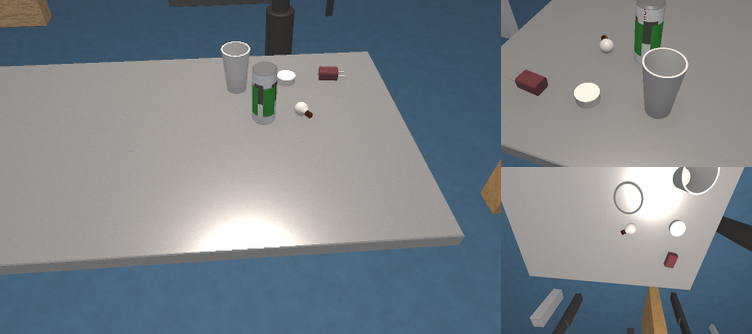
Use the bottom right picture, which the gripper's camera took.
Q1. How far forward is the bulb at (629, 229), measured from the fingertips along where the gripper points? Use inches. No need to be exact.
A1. About 9 in.

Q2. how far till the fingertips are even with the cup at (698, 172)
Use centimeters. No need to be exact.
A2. About 22 cm, forward only.

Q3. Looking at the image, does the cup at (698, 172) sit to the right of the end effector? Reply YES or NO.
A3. YES

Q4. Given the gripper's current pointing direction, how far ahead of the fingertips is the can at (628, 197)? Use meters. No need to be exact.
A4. About 0.13 m, forward only.

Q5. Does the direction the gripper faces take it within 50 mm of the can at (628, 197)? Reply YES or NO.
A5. NO

